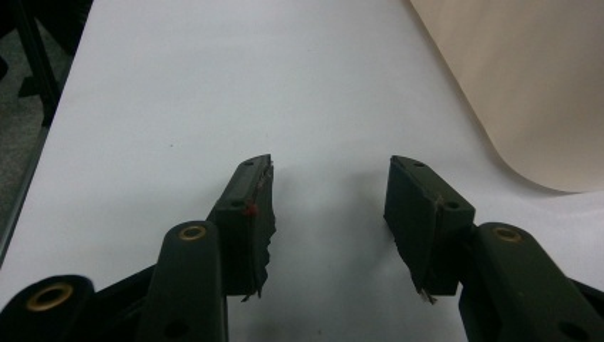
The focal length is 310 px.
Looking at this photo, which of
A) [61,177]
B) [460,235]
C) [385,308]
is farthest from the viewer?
[61,177]

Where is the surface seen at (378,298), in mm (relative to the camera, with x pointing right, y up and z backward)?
(27, -45, -109)

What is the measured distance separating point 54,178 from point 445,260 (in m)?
0.153

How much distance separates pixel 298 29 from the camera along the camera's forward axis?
0.586 feet

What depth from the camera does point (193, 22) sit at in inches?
7.16

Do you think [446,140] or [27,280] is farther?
[446,140]

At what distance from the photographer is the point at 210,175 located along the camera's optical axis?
124mm

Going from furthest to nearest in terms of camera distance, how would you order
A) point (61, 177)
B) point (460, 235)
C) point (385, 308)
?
point (61, 177), point (385, 308), point (460, 235)

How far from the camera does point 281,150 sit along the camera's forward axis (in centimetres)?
13.2

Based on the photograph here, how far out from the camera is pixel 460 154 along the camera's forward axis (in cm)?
13.7

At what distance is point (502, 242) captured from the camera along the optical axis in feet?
0.204

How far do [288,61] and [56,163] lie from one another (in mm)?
119

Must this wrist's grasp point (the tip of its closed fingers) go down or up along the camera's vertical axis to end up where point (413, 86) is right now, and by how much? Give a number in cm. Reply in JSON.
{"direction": "up", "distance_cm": 5.1}

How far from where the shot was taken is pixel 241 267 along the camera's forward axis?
74mm

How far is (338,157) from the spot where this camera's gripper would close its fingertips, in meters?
0.023

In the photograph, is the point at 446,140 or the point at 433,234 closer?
the point at 433,234

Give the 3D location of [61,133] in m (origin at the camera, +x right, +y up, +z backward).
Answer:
(-0.113, 0.018, -0.144)

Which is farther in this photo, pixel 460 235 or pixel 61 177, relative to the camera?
pixel 61 177

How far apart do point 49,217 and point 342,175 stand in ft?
0.391

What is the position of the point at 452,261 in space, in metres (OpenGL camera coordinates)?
(0.035, -0.021, -0.072)

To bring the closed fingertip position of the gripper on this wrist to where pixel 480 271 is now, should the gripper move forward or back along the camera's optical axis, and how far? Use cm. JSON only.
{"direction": "back", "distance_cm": 5.2}

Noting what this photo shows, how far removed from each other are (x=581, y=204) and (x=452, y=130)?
5.8 cm

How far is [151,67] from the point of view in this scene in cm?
16.3

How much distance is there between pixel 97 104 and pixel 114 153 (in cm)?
3.4

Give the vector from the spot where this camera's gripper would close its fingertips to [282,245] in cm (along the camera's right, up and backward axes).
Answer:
(-1.7, -2.0, -0.2)

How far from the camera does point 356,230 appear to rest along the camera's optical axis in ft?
0.360

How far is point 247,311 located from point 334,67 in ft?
0.406
